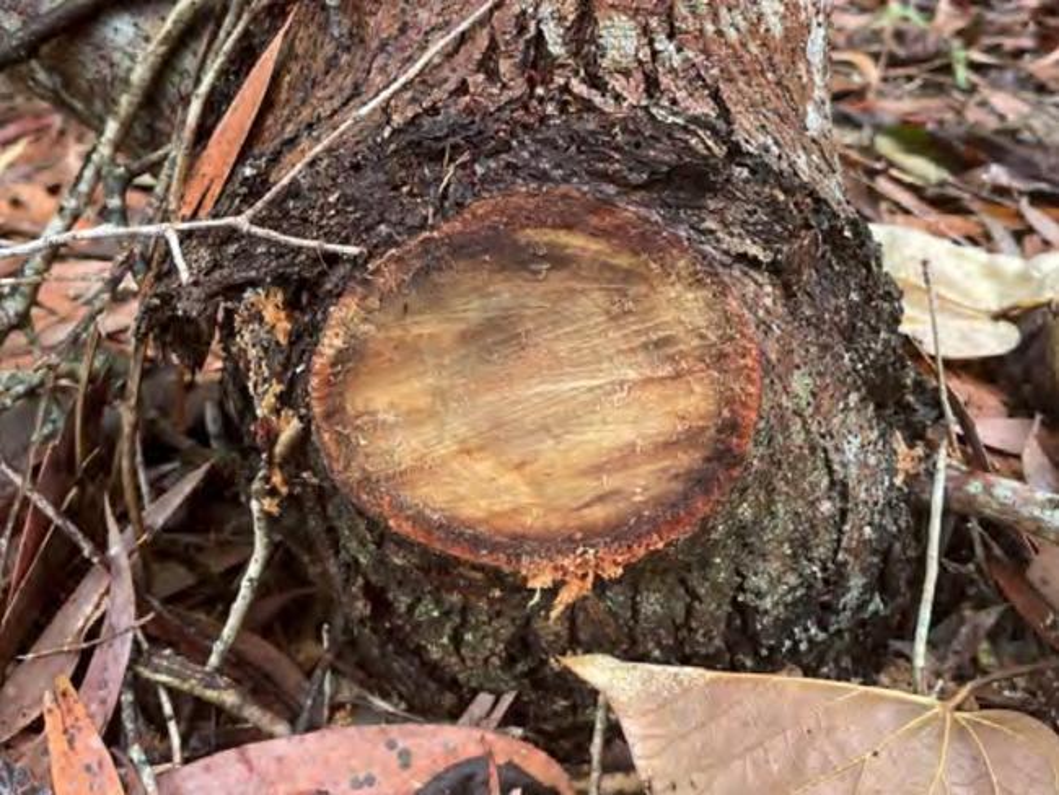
Q: Find the depth of the bare stick at pixel (935, 507).
A: Approx. 0.679m.
Q: Depth estimate for the cut wood surface at pixel (538, 386), please.
A: Approx. 0.605m.
Q: What distance is the large dried leaf at pixel (230, 134) from the camera at?
A: Approx. 0.699m.
Q: Is point (637, 189) nearer the camera than point (180, 17), or is it the reverse?
A: Point (637, 189).
